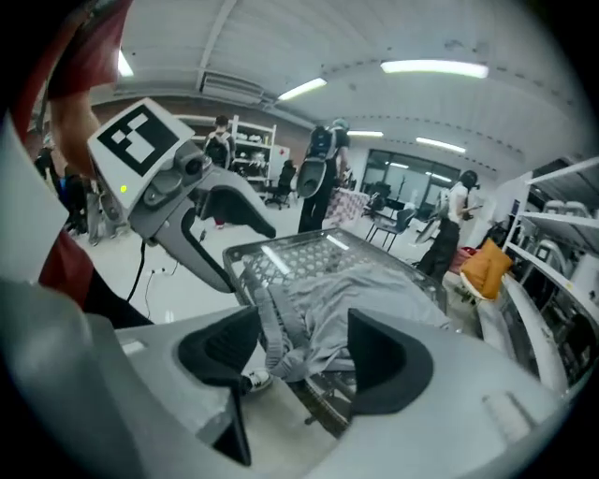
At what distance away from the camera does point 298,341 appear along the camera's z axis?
0.723ft

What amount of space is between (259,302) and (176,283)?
4.652 feet

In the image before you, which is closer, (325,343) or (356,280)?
(325,343)

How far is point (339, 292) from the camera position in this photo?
33.4 cm

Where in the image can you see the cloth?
[281,327]

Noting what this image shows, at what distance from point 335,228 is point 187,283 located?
1432 mm

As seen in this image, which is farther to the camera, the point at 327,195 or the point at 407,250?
the point at 407,250

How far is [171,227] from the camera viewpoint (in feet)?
0.326

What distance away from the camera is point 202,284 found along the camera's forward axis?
45.74 inches

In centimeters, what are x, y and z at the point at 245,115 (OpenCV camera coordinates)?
(-147.5, -332.1, 291.1)

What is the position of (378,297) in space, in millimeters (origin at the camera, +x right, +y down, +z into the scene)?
(205, 155, 328)

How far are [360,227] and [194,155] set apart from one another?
3388 millimetres

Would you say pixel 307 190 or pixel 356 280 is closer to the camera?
pixel 356 280

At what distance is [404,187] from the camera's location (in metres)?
4.177

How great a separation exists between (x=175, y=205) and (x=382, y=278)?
0.491 m

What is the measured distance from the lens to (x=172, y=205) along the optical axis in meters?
0.100

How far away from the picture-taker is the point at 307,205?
184.4cm

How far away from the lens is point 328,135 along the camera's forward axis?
1303mm
